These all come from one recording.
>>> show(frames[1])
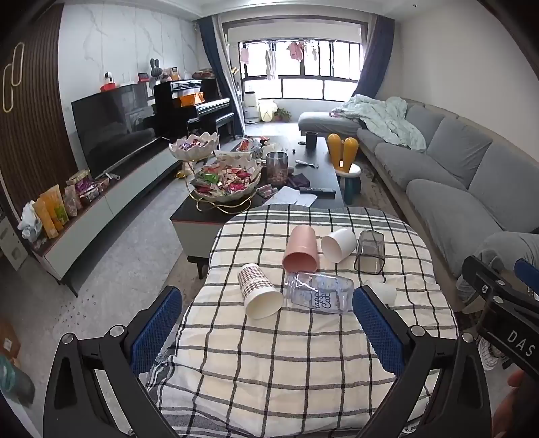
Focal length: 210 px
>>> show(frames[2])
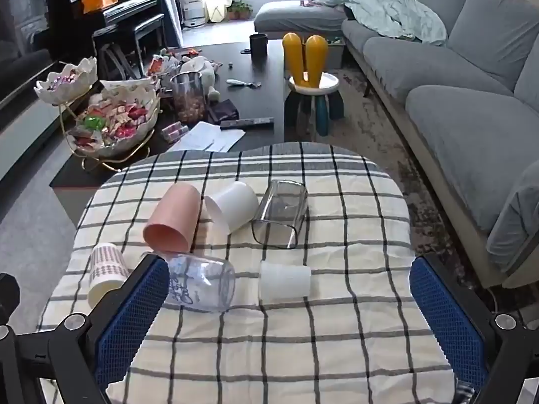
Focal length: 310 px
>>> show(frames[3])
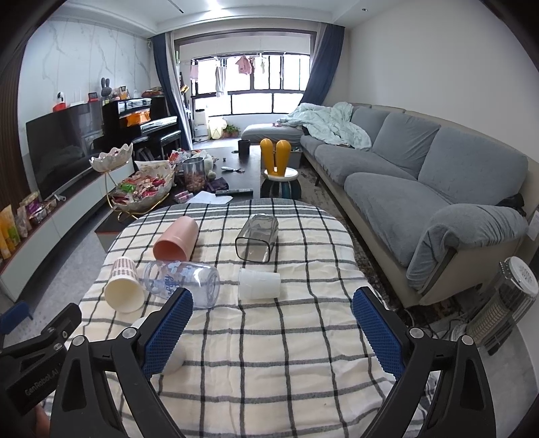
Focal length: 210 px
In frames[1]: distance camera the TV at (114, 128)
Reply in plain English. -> 1.382 m.
